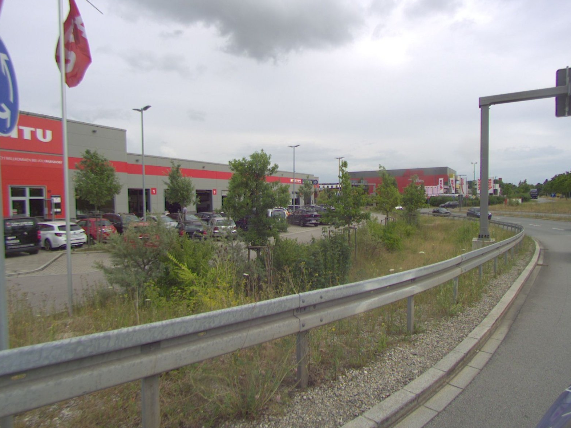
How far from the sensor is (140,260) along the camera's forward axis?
9116 millimetres

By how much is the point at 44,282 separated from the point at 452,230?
39.6 meters

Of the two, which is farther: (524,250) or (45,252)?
(45,252)

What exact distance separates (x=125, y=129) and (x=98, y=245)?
100 feet

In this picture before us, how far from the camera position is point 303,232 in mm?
28243

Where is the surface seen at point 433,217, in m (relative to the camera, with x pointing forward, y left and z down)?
(55.66, -22.86, 0.49)

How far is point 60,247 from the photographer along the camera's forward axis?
66.3ft

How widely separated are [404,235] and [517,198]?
60417 mm

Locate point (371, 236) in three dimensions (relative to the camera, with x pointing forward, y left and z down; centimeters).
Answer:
(2415, -580, 146)

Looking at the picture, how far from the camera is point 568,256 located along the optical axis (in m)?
12.6

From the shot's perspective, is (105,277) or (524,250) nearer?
(105,277)

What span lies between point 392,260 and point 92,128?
28.0 m

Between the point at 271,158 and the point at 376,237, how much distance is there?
1299 centimetres

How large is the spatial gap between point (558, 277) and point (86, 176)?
20166 mm

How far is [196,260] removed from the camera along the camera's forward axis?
933 cm

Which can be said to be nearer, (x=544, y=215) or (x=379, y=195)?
(x=379, y=195)

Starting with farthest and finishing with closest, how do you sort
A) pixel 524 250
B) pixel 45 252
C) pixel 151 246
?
pixel 45 252 > pixel 524 250 > pixel 151 246

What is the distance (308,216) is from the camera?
33.8 m

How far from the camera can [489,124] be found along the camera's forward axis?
17199mm

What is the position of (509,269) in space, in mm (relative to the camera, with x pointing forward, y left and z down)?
(9272, -5778, 1371)

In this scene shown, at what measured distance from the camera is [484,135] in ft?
56.7

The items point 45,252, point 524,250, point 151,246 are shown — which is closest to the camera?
point 151,246

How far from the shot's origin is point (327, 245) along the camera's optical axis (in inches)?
416
